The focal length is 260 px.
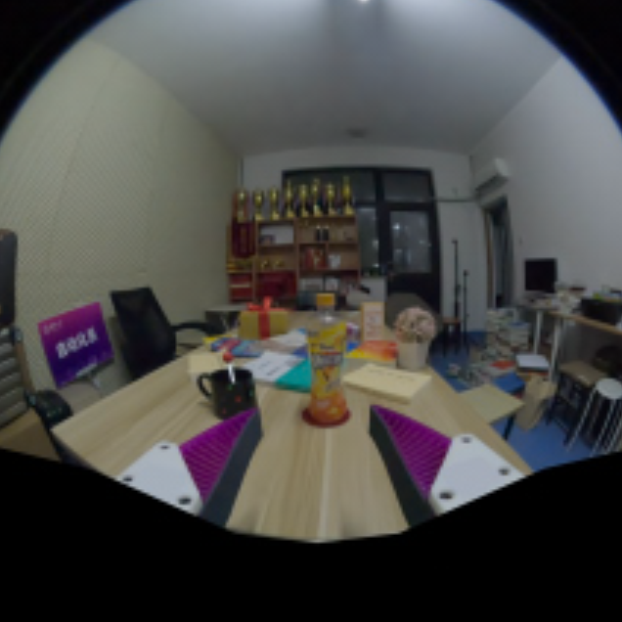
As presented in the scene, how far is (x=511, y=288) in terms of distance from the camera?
2698mm

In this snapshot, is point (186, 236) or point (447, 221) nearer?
point (186, 236)

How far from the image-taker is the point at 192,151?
2.240m

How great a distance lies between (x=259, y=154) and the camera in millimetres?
3521

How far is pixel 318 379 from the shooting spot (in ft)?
1.126

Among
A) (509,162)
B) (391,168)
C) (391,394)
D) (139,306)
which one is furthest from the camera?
(391,168)

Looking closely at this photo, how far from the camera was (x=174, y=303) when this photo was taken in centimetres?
225.6

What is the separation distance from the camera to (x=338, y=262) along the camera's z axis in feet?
12.116

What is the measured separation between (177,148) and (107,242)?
4.313ft

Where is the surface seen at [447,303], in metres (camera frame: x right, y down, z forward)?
(2.220, -0.119, 3.775)

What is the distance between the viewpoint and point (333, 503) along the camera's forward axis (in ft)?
0.674

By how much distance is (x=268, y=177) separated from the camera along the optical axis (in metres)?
3.722

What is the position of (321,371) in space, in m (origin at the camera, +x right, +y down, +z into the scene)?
(0.014, 0.080, 0.336)

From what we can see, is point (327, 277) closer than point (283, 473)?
No

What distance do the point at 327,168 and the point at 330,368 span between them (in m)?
4.083

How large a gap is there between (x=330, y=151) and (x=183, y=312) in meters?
3.259

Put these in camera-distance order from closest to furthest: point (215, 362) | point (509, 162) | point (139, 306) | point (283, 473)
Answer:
point (283, 473) < point (215, 362) < point (139, 306) < point (509, 162)

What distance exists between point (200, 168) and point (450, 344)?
4203 millimetres

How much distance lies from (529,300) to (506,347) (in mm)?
988

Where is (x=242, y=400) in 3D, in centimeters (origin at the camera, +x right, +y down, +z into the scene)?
(-10.3, 13.3, 35.7)

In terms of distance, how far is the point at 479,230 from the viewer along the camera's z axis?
3484 millimetres

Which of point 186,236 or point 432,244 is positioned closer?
point 186,236

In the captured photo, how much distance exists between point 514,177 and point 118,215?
417.2 centimetres
